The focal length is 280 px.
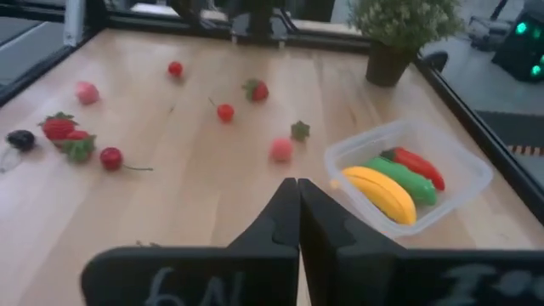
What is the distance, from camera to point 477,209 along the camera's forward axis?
334 millimetres

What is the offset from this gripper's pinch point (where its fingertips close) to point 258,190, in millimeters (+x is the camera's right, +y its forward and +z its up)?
(-24, 215, -26)

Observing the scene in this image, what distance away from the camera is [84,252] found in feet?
0.824

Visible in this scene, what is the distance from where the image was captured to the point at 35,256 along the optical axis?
24.4cm

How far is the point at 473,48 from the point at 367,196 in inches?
166.53

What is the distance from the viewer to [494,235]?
308 mm

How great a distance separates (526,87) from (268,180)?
3611 millimetres

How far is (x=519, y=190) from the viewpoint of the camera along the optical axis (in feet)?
1.176

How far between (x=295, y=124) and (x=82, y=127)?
295 mm

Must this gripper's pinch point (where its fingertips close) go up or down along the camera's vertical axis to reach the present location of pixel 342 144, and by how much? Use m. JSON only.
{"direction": "up", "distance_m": 0.028}

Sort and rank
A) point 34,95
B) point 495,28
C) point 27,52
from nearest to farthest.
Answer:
point 34,95 → point 27,52 → point 495,28

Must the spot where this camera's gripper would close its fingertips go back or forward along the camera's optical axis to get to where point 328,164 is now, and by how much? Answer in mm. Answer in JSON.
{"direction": "forward", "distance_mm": 187}

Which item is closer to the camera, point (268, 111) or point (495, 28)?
point (268, 111)

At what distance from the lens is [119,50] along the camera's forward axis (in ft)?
1.818

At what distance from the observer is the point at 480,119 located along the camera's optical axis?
1.507 feet

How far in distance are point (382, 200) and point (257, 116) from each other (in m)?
0.225

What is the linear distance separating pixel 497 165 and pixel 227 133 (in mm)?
395

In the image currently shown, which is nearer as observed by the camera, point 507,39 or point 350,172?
point 350,172

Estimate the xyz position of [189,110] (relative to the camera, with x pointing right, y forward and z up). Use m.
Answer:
(-0.125, 0.427, 0.067)

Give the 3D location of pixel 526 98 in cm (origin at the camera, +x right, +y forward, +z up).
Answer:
(241.9, 256.5, 51.7)

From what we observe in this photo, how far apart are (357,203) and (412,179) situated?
95 mm

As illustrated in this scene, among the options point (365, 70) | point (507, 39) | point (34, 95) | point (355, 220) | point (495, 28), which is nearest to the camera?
point (355, 220)

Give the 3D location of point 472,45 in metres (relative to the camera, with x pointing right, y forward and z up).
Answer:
(2.632, 3.541, 1.403)

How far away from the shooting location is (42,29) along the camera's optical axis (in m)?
2.878

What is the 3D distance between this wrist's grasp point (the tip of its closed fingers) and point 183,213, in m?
0.214

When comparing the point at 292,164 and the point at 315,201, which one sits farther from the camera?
the point at 292,164

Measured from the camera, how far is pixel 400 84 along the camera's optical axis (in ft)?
1.833
